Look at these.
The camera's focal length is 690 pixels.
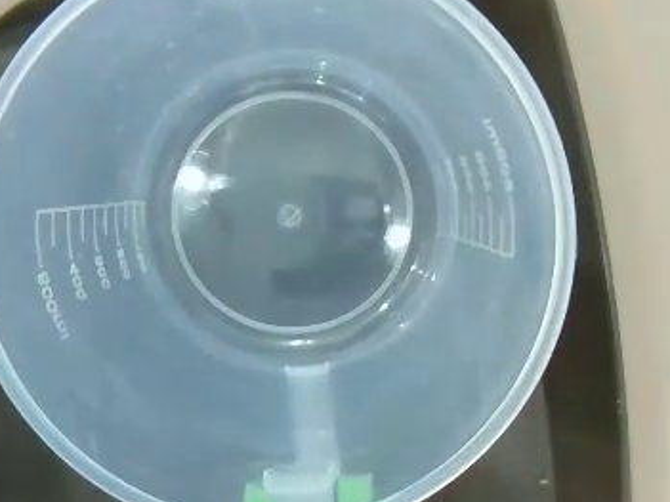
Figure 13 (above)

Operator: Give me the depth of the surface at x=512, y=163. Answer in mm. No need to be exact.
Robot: 120 mm.
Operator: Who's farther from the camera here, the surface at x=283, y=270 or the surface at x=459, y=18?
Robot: The surface at x=283, y=270.
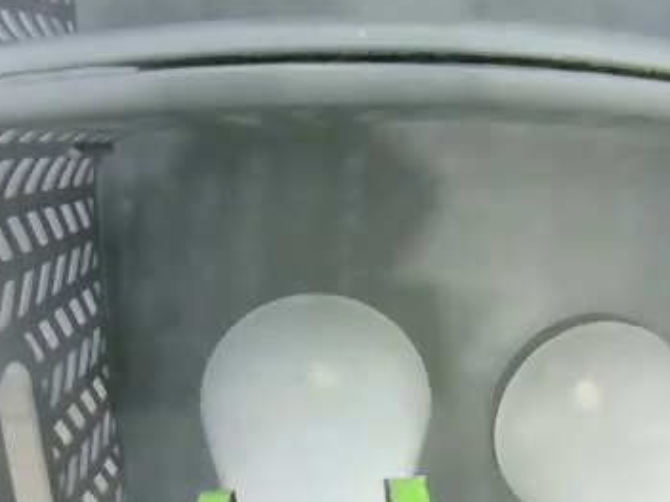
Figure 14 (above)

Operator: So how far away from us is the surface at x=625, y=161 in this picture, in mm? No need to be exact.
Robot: 249 mm.
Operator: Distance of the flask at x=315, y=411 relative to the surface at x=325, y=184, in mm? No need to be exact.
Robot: 87 mm.
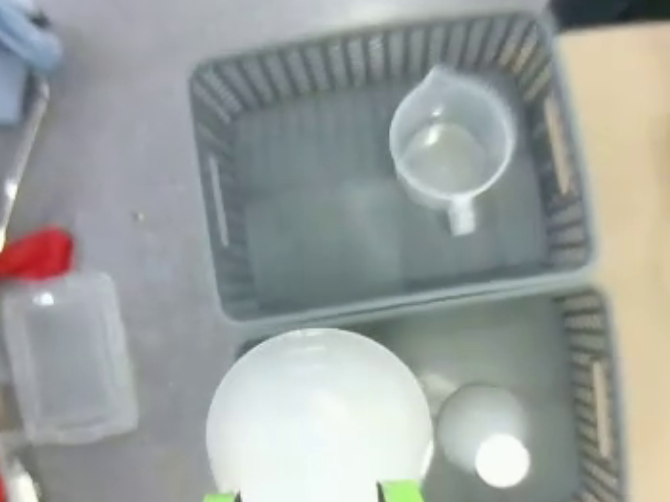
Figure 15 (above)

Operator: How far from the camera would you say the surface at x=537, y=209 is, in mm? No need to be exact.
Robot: 643 mm.
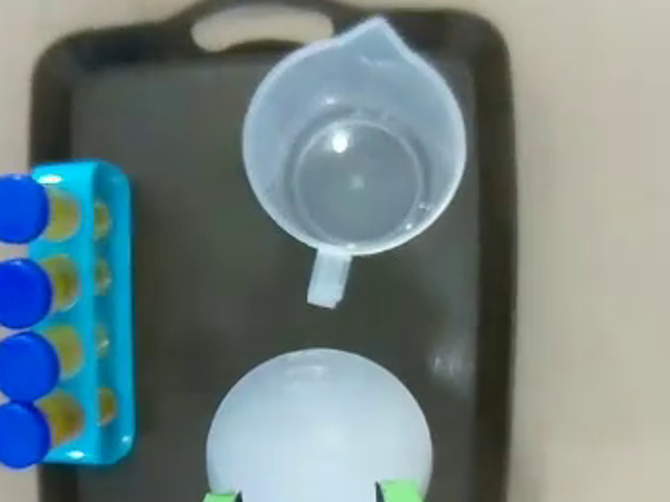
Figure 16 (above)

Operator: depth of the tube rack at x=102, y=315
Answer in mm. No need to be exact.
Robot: 384 mm.
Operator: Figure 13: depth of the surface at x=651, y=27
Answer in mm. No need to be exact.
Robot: 225 mm.
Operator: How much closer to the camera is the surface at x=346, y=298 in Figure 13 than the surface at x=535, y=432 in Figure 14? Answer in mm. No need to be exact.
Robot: 38 mm.
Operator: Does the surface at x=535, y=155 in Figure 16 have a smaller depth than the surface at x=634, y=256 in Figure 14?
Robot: No.
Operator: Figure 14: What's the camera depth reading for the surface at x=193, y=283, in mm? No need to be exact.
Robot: 250 mm.
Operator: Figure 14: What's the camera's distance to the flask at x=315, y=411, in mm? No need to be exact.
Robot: 193 mm.
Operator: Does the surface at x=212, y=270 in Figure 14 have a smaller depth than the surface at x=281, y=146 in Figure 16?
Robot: Yes.
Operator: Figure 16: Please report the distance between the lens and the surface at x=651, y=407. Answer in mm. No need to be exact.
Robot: 401 mm.
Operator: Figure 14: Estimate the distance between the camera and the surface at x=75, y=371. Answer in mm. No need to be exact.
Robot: 219 mm.
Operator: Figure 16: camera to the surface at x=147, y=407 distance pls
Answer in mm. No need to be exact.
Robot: 412 mm.
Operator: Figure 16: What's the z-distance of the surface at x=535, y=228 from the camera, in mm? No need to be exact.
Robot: 408 mm.
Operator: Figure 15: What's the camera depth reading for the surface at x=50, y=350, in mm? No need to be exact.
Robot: 1543 mm.
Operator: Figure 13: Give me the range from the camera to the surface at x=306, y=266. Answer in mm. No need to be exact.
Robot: 200 mm.
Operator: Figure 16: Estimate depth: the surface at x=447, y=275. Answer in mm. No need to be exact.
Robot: 406 mm.
